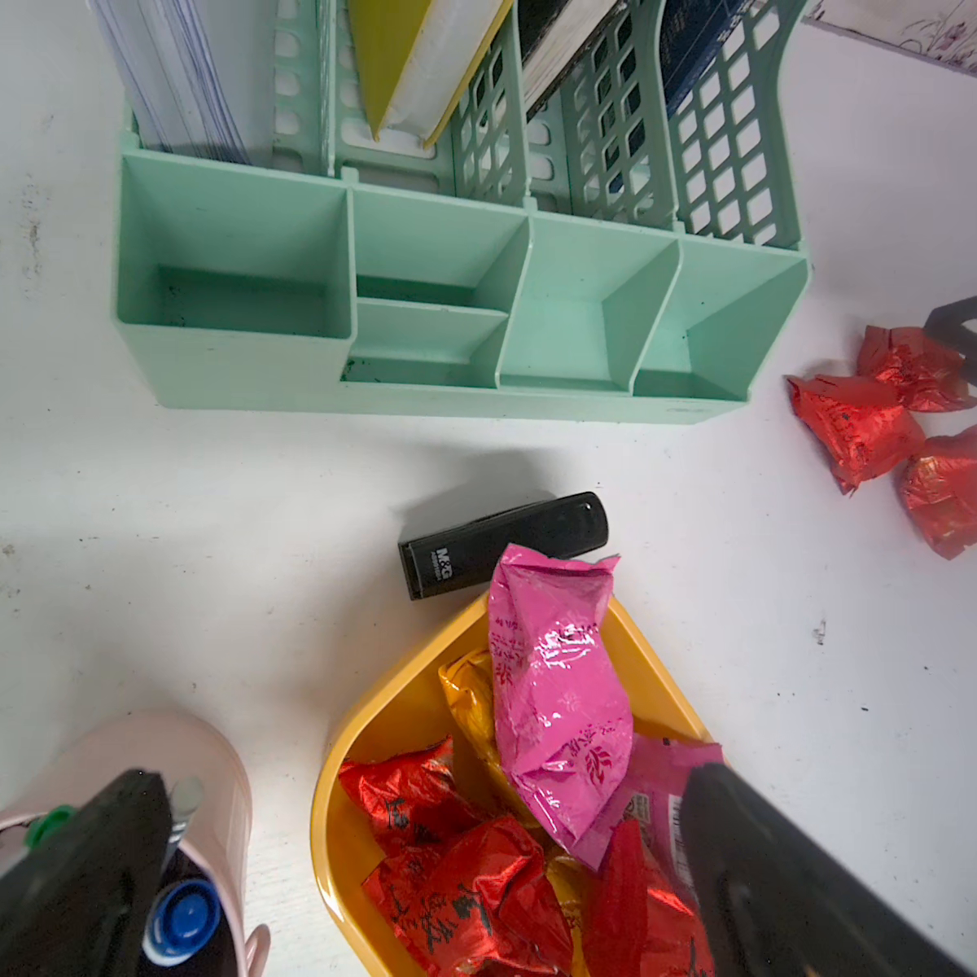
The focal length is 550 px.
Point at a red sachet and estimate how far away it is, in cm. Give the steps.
Location: (951, 493)
Endpoints: (937, 437), (968, 544)
Size in the image = sqrt((968 - 937)^2 + (544 - 437)^2) = 111 px
Physical size: about 7.4 cm
Depth = focal length * physical size / size in the image = 550 * 7.4 / 111 = 36.7 cm
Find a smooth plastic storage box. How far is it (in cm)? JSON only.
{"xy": [565, 266], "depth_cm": 28.3}
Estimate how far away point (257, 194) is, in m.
0.218
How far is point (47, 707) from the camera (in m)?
0.238
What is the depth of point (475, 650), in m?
0.258
